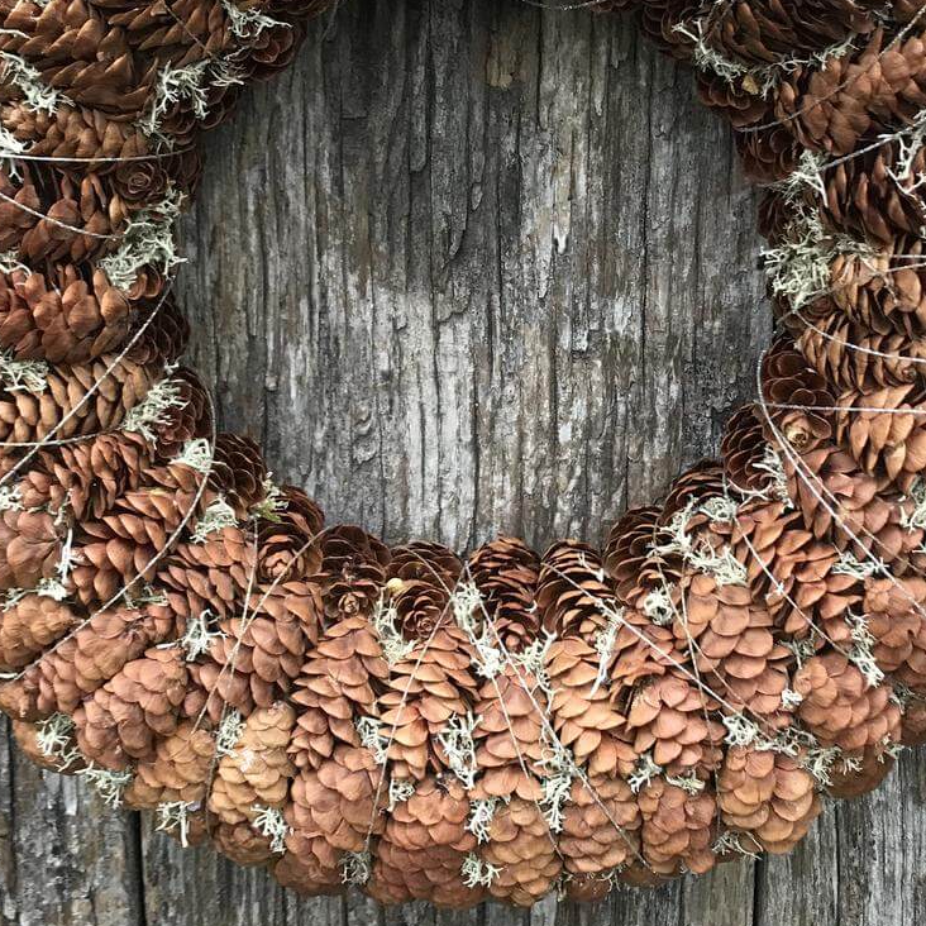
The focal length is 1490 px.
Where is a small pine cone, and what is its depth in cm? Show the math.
Location: (84, 660)
Opposite edges: (4, 711), (166, 609)
Size in the image = sqrt((166 - 4)^2 + (711 - 609)^2) = 191 px
Real size: about 5.0 cm
Depth = focal length * real size / size in the image = 1490 * 5.0 / 191 = 39.0 cm
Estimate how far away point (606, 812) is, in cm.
39.5
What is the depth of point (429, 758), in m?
0.40
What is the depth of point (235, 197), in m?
0.46
